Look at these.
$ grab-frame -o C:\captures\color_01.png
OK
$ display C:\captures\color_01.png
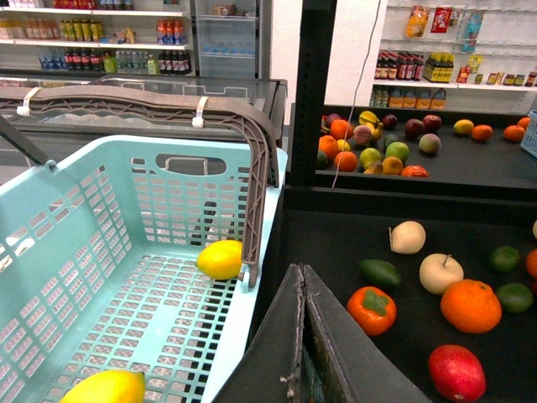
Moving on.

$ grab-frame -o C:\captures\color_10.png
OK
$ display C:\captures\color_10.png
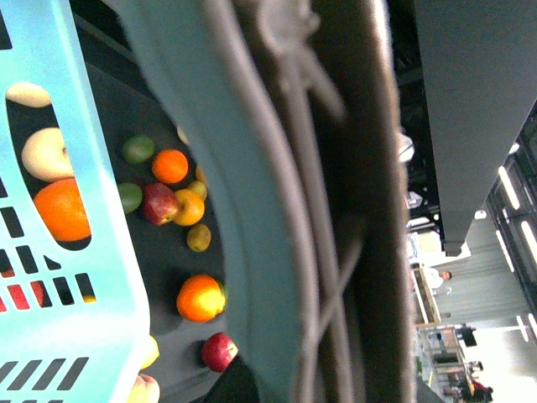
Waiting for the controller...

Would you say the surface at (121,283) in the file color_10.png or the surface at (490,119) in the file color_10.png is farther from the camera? The surface at (490,119) in the file color_10.png
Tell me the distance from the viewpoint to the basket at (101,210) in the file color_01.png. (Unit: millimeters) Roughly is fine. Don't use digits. Four hundred sixty-five millimetres
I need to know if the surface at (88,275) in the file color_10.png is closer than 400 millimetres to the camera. Yes
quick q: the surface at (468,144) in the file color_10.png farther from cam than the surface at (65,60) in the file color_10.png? Yes
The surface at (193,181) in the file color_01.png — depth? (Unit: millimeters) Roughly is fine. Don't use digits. Four hundred seventy-seven millimetres
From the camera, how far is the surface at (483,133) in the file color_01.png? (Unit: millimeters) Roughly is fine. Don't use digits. One thousand four hundred eighty-nine millimetres
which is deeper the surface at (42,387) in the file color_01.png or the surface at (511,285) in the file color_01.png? The surface at (511,285) in the file color_01.png
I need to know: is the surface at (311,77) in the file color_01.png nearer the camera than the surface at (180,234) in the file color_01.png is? No
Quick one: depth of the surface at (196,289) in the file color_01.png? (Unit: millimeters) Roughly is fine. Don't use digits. Four hundred eighty-six millimetres
